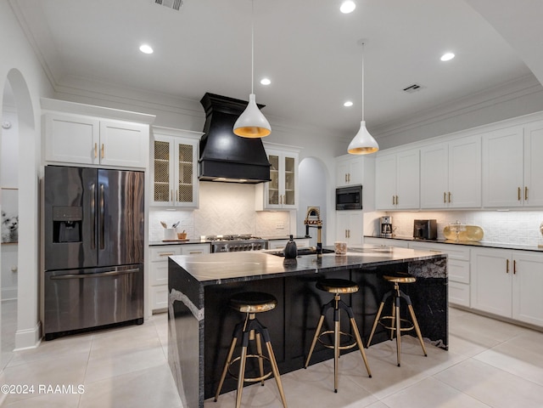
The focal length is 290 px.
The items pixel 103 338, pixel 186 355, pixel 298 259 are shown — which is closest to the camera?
pixel 186 355

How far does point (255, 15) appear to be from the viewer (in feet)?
8.48

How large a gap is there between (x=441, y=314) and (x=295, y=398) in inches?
69.0

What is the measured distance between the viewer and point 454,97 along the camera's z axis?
4340 millimetres

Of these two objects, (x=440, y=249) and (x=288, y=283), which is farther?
(x=440, y=249)

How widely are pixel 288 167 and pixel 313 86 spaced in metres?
1.57

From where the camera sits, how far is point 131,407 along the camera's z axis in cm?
200

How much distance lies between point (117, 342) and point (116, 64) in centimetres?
309

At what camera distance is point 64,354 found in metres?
2.74

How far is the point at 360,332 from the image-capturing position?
9.46 feet

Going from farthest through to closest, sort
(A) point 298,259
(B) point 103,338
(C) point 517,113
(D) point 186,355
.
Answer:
(C) point 517,113, (B) point 103,338, (A) point 298,259, (D) point 186,355

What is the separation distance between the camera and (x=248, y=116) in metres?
2.37

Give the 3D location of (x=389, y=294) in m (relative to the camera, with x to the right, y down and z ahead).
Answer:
(1.12, 0.86, 2.81)

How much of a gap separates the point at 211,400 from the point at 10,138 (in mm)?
4922

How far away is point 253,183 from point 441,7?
11.2 feet

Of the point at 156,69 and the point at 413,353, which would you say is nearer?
the point at 413,353

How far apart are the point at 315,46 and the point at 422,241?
3.19 m

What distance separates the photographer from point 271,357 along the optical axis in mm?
1965

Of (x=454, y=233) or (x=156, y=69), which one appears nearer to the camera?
(x=156, y=69)

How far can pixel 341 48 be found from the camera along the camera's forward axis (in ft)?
10.2

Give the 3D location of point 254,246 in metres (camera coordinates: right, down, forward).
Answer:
(-0.26, 0.63, 4.43)

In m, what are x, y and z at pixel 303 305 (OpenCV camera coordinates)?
(0.28, 0.88, 2.55)

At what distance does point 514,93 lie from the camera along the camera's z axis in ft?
12.7
